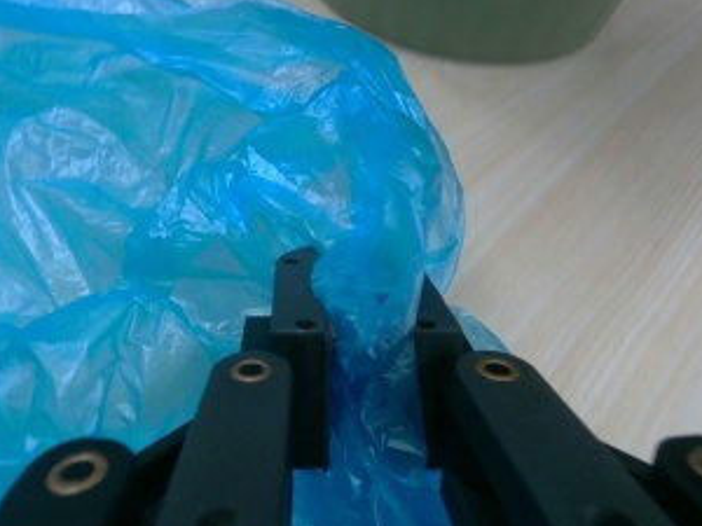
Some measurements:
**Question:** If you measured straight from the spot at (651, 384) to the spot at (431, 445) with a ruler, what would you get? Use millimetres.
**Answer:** 105

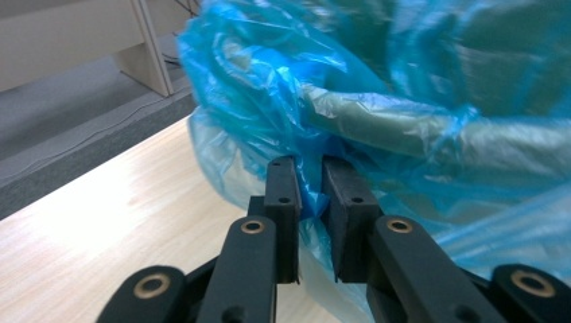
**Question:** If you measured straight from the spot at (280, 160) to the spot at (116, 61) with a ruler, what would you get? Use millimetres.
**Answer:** 2135

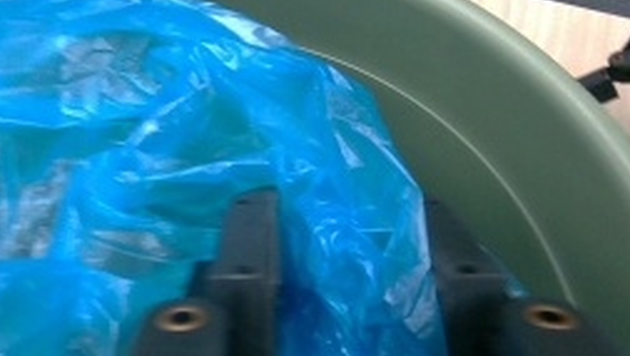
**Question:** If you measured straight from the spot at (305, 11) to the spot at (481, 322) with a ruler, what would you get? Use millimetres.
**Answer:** 100

